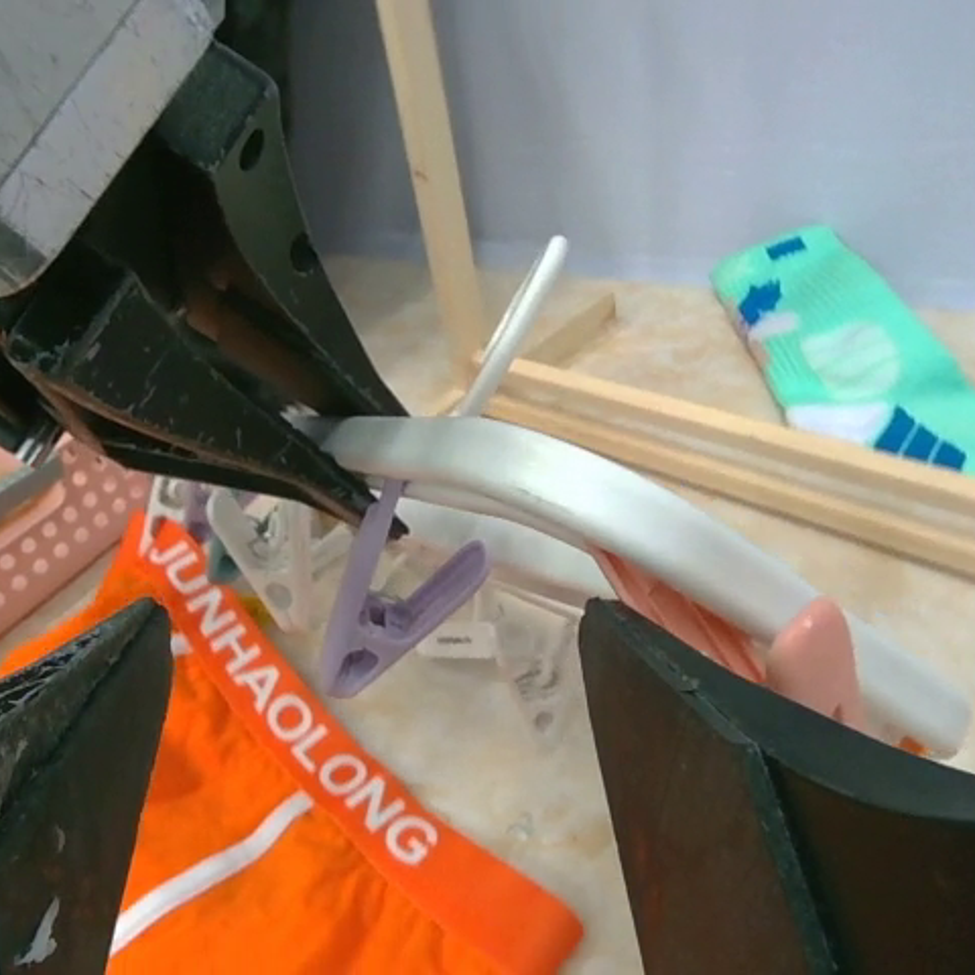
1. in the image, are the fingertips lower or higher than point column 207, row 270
lower
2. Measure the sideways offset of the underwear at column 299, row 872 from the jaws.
1.3 inches left
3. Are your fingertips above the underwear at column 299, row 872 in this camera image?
yep
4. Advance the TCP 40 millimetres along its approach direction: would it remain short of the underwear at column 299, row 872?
nope
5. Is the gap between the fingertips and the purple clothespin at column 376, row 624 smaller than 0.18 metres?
yep
